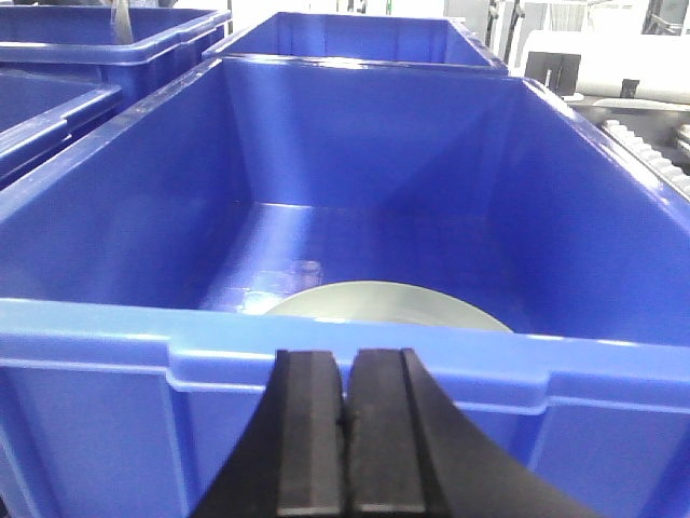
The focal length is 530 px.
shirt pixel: shirt not found
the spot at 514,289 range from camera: 0.489 m
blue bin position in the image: 356,336
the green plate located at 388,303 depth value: 0.413 m
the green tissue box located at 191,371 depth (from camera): not in view
